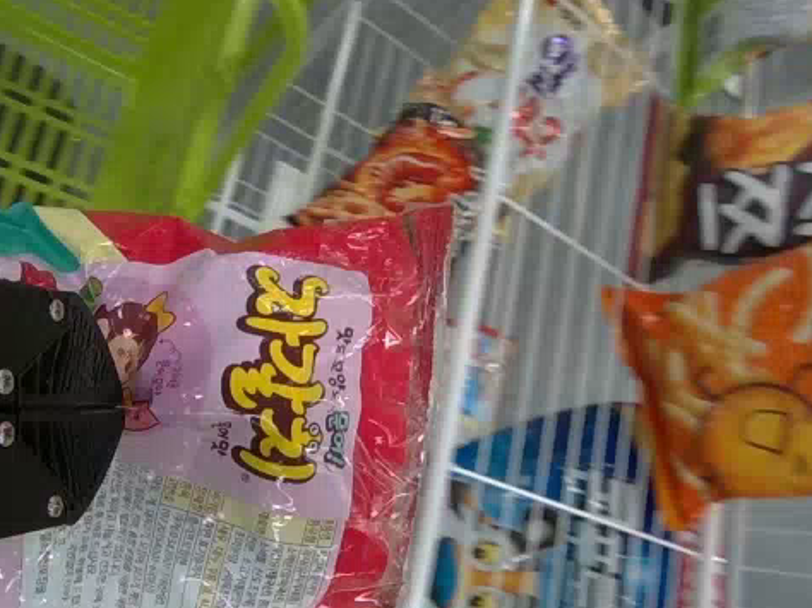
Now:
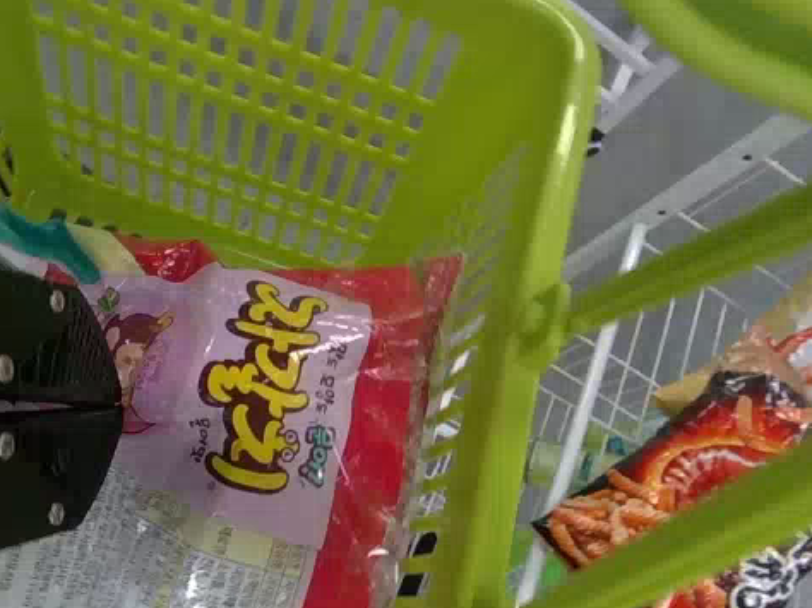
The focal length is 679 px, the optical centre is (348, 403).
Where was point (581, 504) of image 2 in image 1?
[317, 201]
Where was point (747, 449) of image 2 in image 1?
[423, 155]
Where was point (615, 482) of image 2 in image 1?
[338, 184]
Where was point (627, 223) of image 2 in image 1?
[347, 1]
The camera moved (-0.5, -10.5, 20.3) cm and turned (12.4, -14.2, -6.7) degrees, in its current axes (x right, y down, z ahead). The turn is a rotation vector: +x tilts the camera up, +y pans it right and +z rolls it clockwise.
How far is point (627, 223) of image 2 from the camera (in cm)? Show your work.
In image 1: (347, 1)
Lens distortion: small
With the camera's turn undone = (347, 1) rotated by (-12.4, 14.2, 6.7) degrees = (547, 181)
Shift in x = 547 - 627 = -80 px
Pixels from centre = 547 - 348 = 199 px
Depth = (focal length * move right - pixels from centre * move ahead) / shift = (679 * (-0.5) - 199 * 20.3) / (-80) = (-339.5 - 4039.7) / (-80) = -4379.2 / (-80) = 54.7 cm
